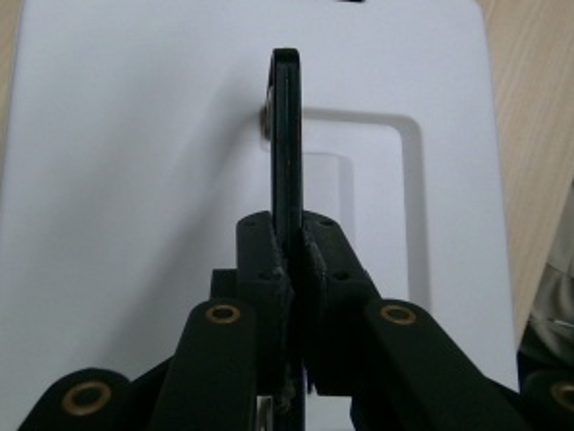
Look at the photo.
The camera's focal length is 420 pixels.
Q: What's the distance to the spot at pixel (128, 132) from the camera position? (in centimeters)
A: 12.3 centimeters
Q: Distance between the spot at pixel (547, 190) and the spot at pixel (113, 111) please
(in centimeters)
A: 24.3 centimeters
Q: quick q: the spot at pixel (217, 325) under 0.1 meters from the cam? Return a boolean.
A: true
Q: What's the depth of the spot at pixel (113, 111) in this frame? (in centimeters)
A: 12.2 centimeters
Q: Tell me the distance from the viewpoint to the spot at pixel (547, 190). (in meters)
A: 0.256 meters
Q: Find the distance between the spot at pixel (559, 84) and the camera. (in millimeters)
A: 269 millimeters
